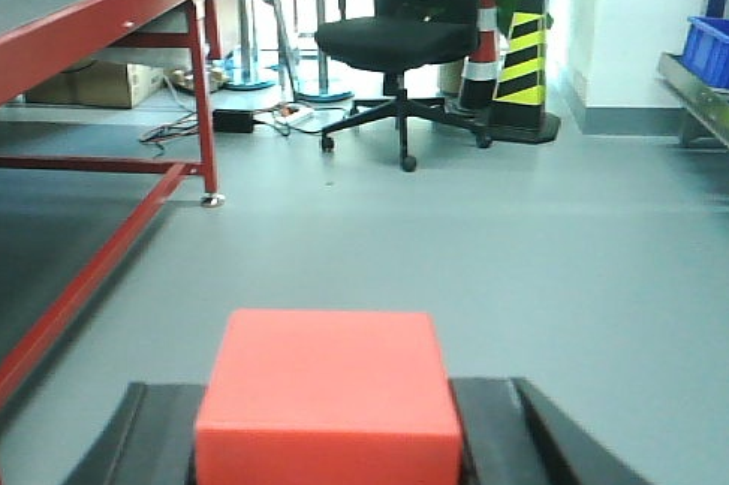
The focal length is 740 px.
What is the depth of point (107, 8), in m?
1.635
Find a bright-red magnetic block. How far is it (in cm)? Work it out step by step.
Location: (330, 436)
Edge pixels: (196, 461), (458, 461)
Apparent size = 458 - 196 = 262 px
Actual size ≈ 3.1 cm
Depth = focal length * actual size / apparent size = 740 * 3.1 / 262 = 8.8 cm
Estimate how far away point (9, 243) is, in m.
2.315
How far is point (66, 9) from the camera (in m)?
1.502
